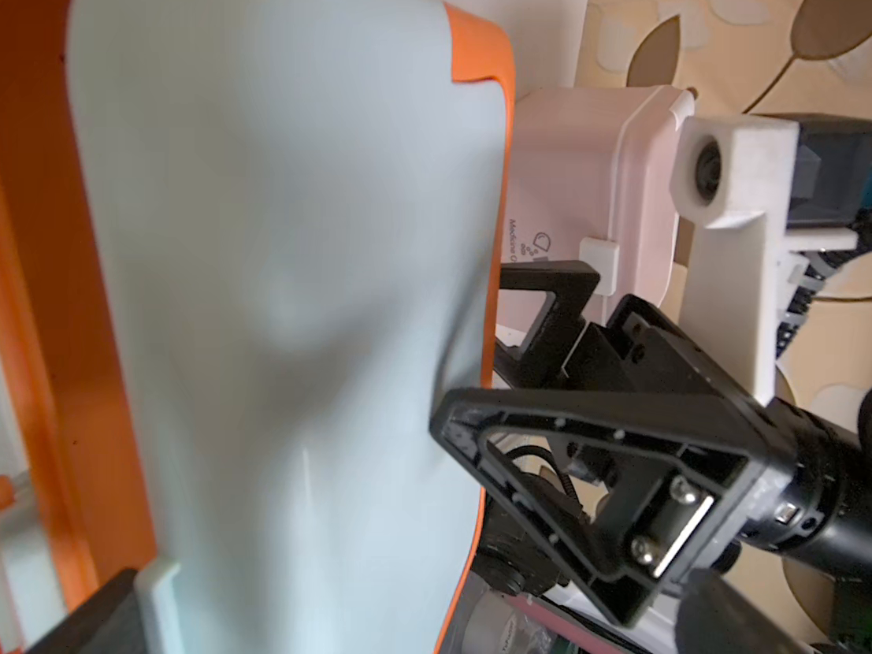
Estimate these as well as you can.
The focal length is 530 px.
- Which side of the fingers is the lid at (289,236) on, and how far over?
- Left 2.1 centimeters.
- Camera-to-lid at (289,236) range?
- Approx. 8.6 centimeters.
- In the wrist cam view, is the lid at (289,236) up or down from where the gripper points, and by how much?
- Up 5.7 centimeters.
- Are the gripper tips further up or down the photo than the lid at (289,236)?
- Down.
